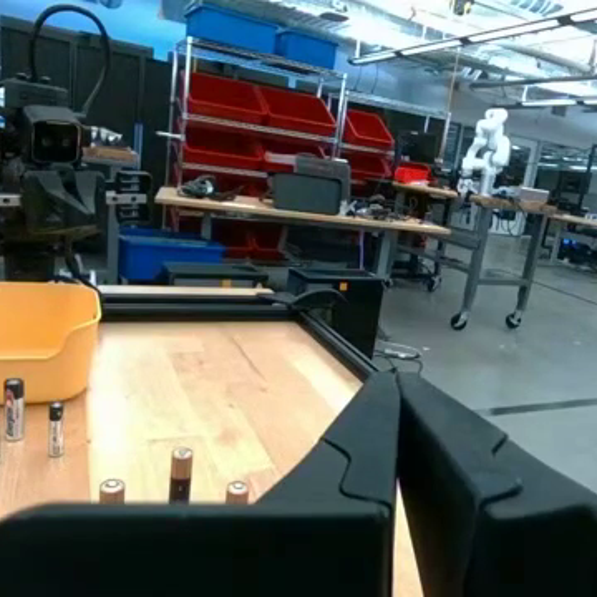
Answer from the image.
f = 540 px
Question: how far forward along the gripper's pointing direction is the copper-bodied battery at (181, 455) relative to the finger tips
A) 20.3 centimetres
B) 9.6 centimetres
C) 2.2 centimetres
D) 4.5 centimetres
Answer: A

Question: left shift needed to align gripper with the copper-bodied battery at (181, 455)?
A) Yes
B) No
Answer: A

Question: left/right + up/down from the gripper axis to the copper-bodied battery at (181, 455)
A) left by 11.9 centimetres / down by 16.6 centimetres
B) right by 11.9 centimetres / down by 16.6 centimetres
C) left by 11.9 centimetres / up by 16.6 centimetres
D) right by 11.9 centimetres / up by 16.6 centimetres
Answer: A

